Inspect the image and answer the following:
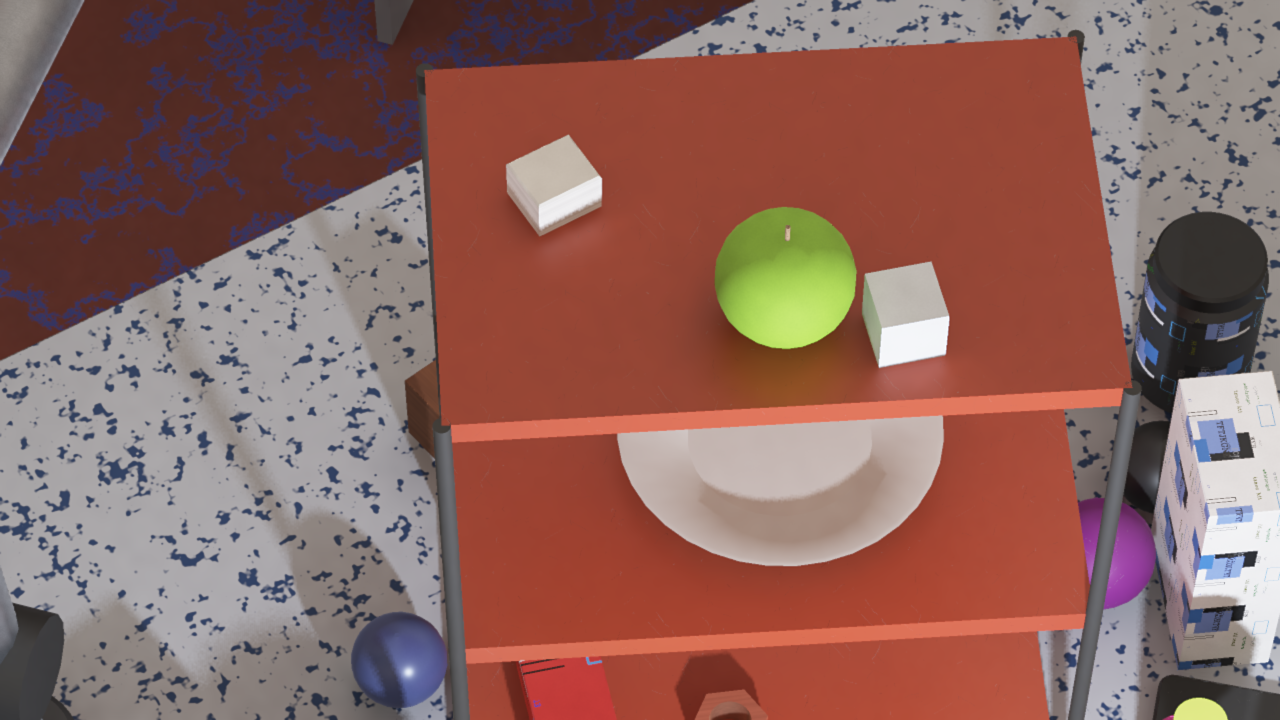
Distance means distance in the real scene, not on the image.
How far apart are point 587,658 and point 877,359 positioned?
44.0 cm

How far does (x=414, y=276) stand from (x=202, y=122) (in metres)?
1.042

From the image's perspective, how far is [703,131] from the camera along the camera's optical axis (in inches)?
86.82

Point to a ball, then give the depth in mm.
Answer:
[399,660], 2481 mm

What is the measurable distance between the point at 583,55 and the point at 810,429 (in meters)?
1.434

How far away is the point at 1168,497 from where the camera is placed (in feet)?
8.263

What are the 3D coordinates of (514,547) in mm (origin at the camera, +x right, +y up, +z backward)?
(-68, -102, -2315)

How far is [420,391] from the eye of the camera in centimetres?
258.3

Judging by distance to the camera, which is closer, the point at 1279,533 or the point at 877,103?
the point at 877,103

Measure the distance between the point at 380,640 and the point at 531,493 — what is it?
0.199 meters

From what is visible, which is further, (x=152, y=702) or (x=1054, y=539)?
(x=152, y=702)

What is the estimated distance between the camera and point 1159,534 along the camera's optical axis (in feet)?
8.395

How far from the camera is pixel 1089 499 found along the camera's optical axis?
100.10 inches

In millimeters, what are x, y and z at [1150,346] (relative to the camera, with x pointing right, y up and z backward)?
(312, 8, -2602)

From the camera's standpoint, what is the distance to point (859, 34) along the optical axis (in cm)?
281.5

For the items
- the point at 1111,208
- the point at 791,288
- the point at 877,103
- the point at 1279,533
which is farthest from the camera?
the point at 1111,208

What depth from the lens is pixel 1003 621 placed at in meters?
2.292

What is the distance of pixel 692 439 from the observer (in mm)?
2350

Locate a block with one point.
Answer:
(554, 185)
